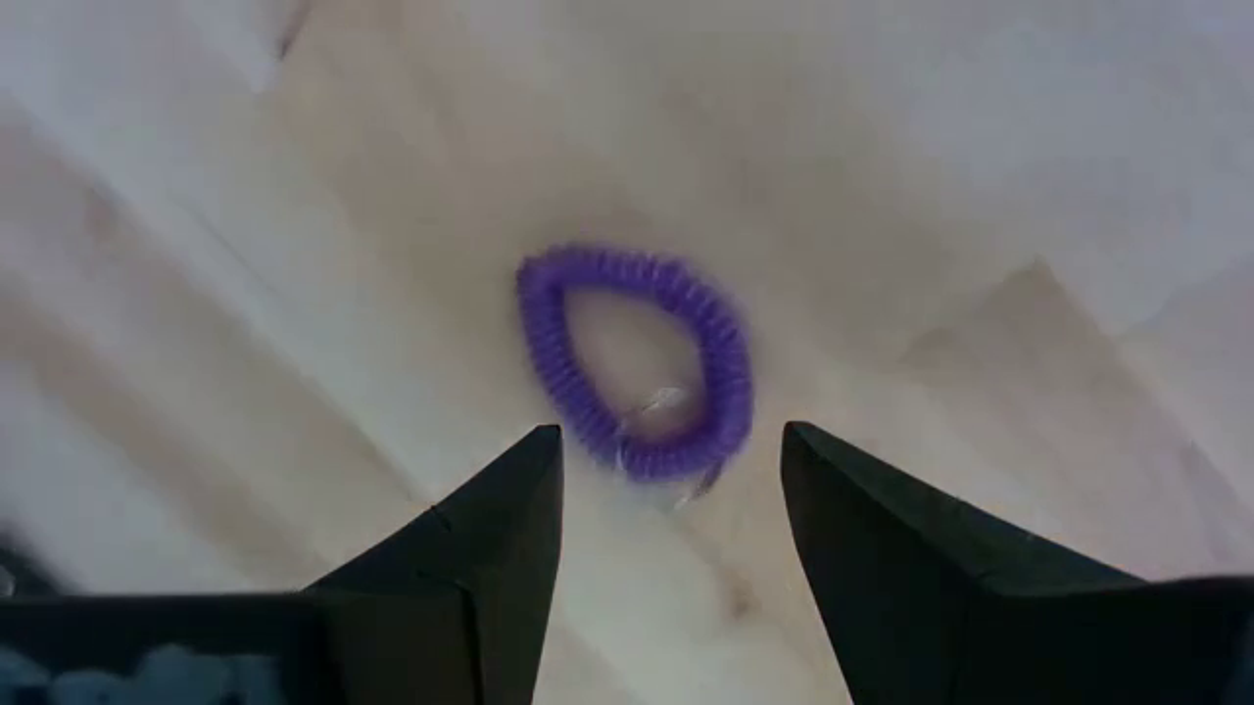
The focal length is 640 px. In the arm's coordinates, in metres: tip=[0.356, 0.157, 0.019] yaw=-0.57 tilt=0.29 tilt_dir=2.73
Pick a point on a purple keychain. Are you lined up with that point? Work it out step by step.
Purple keychain: pixel (655, 281)
Spot straight below the gripper: (708, 399)
Gap right in the image ≈ -0.012 m
Gap up in the image ≈ 0.024 m
Image right, in the arm's axes = (cos(yaw), sin(yaw)) = (cos(-0.57), sin(-0.57)) = (0.842, -0.540)
Image up, in the arm's axes = (-sin(yaw), cos(yaw)) = (0.540, 0.842)
Move = gap right · image right + gap up · image up = -0.012 · (0.842, -0.540) + 0.024 · (0.540, 0.842) = (0.003, 0.027) m
Target = tip + move = (0.356, 0.157) + (0.003, 0.027) = (0.359, 0.184) m
Distance to move = √(0.003² + 0.027²) = 0.027 m
Lined up (within 0.02 m)? 0.027 ≥ 0.02, so no
